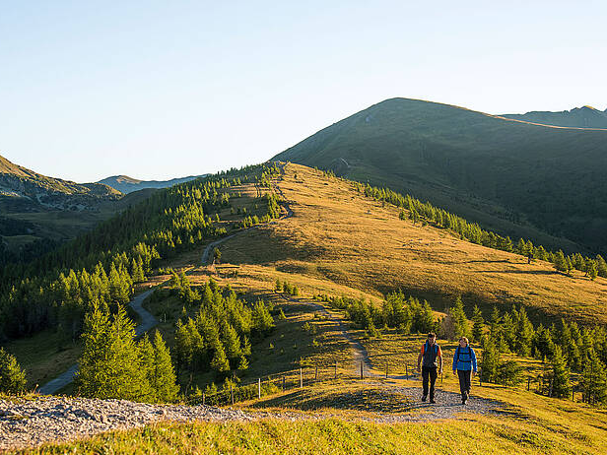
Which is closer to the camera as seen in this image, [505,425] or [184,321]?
[505,425]

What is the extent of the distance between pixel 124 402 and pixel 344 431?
1032cm

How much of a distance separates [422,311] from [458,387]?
31.6m

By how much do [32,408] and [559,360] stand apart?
49.4 m

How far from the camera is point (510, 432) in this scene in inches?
861

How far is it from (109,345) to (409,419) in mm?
25139

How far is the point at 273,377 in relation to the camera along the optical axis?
45.8m

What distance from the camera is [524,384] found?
46.9 m

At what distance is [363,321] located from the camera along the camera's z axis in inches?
2417

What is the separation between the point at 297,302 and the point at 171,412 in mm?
60584

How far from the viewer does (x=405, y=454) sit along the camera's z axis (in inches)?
623

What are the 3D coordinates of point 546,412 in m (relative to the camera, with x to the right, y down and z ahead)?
(16.26, 12.56, 28.41)

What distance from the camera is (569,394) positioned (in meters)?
44.3

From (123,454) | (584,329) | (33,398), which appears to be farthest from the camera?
(584,329)

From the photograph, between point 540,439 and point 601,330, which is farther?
point 601,330

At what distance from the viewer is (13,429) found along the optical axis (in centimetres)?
1226

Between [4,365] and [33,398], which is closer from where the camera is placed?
[33,398]

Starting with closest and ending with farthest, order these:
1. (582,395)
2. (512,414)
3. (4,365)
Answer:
1. (512,414)
2. (582,395)
3. (4,365)

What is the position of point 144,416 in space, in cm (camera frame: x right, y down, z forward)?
(-632, 754, 1541)

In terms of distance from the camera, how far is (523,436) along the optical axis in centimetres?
2163

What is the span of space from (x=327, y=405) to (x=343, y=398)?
1.44 m

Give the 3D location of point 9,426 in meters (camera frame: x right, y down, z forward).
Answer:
(-9.70, 6.63, 12.47)

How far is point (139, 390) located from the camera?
114ft
